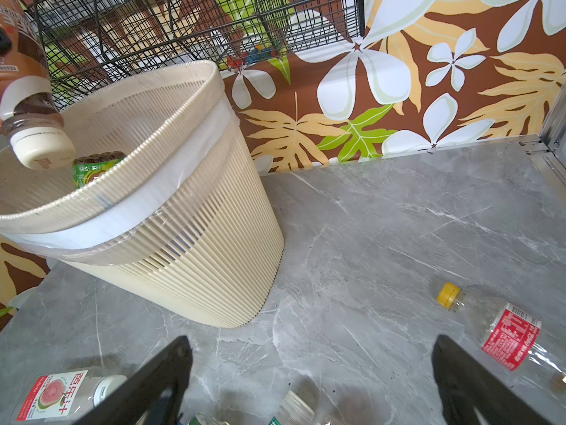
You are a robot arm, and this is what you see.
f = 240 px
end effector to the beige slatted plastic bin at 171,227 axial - 12.7cm.
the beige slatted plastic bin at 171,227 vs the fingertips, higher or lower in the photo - Higher.
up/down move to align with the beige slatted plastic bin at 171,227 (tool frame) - Down 2.2cm.
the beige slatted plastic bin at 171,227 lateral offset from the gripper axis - Left 12.8cm.
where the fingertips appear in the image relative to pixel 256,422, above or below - Above.
